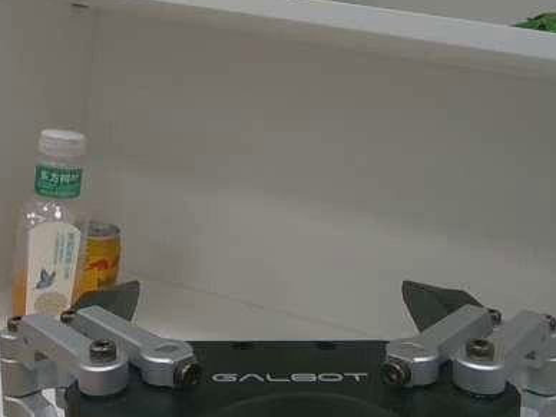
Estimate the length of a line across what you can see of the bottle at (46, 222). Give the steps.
Actual size ≈ 5.7 cm
Edge pixels: (19, 220), (85, 225)
Size in pixels = √((85 - 19)² + (225 - 220)²) = 66 px
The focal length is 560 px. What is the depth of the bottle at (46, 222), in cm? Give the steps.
Distance = focal length × actual size / size in pixels = 560 × 5.7 / 66 = 48.4 cm
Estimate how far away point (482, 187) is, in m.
0.619
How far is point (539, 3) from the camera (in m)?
0.583
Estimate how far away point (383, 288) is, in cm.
66.0
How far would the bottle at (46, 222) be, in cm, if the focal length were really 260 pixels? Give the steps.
Distance = focal length × actual size / size in pixels = 260 × 5.7 / 66 = 22.5 cm
